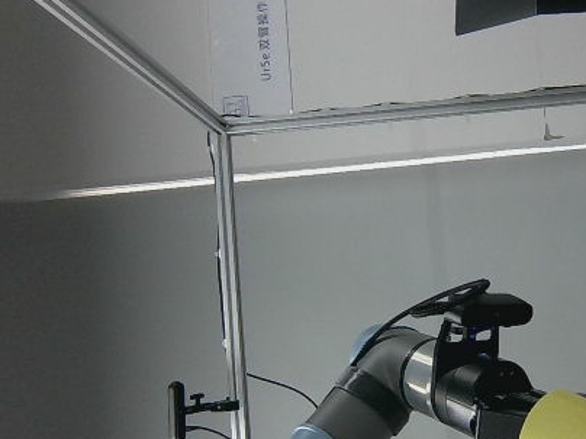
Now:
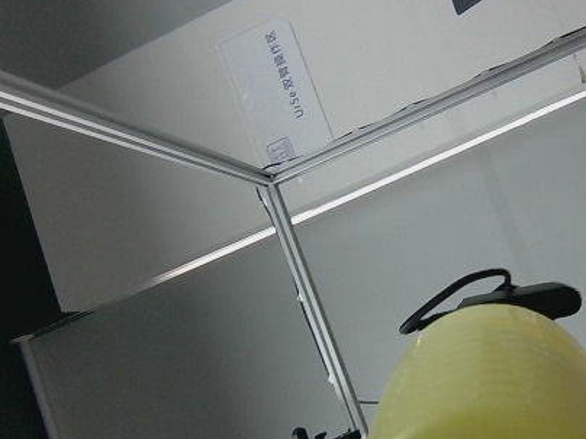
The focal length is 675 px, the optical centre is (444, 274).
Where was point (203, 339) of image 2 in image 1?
[97, 269]
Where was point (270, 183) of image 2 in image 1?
[224, 132]
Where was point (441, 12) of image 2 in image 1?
[440, 28]
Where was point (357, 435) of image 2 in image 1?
[235, 406]
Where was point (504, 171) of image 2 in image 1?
[449, 196]
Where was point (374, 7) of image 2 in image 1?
[373, 2]
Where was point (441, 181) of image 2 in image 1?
[387, 187]
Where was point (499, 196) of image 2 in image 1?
[438, 218]
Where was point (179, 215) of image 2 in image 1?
[111, 136]
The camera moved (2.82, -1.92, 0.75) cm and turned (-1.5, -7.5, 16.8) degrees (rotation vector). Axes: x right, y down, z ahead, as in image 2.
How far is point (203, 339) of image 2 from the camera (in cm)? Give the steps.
In image 1: (97, 269)
Lens distortion: small
With the camera's turn undone = (97, 269) rotated by (1.5, 7.5, -16.8) degrees = (211, 335)
Disparity in x = 211 - 203 = 8 px, too small to triangulate
Depth by eye ≈ 284.7 cm
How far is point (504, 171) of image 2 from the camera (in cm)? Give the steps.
In image 1: (449, 196)
Lens distortion: small
With the camera's turn undone = (449, 196) rotated by (1.5, 7.5, -16.8) degrees = (511, 167)
Disparity in x = 511 - 504 = 7 px, too small to triangulate
Depth by eye ≈ 266.9 cm
